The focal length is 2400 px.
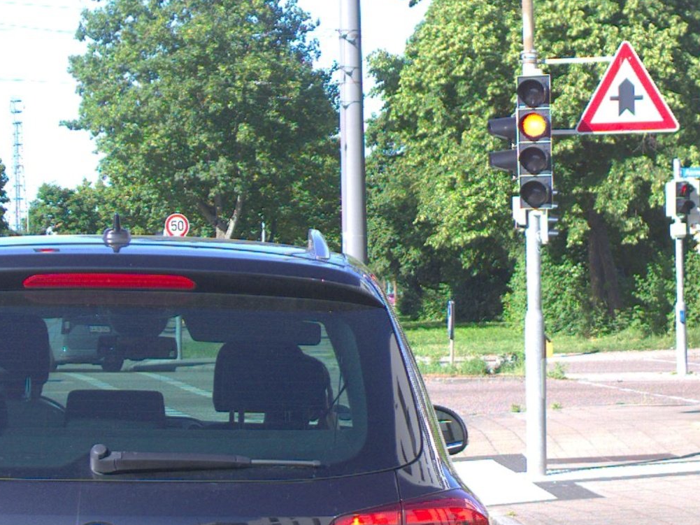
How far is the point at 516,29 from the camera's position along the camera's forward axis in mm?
49835

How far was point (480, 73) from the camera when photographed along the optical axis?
160 feet

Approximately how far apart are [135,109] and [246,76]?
3.24 metres

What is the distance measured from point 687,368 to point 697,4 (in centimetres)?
1354

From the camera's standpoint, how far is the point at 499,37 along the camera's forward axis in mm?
48763

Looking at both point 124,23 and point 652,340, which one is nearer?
point 652,340

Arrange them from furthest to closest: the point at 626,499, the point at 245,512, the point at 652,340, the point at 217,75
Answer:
the point at 217,75 > the point at 652,340 > the point at 626,499 > the point at 245,512

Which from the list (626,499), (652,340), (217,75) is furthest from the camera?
(217,75)

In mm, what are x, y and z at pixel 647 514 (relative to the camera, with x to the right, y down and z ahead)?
(1925, 1623, 15568)

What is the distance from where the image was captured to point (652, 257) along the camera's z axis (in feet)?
175

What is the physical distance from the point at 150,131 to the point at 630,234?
19160 mm

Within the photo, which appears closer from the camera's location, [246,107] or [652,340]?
[652,340]

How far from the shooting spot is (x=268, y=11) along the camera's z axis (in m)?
67.3

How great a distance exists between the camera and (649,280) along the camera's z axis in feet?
190

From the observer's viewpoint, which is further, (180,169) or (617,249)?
(180,169)

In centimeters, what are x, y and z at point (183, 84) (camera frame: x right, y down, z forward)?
(-460, -489, 6611)

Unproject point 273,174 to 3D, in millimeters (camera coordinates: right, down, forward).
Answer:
(-2231, -2538, 69680)

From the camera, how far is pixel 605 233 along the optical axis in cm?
5184

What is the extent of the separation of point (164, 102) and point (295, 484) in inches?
2576

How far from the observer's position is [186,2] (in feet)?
228

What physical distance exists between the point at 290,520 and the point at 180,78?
2435 inches

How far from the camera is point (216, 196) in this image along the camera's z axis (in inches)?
2720

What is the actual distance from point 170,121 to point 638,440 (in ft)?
151
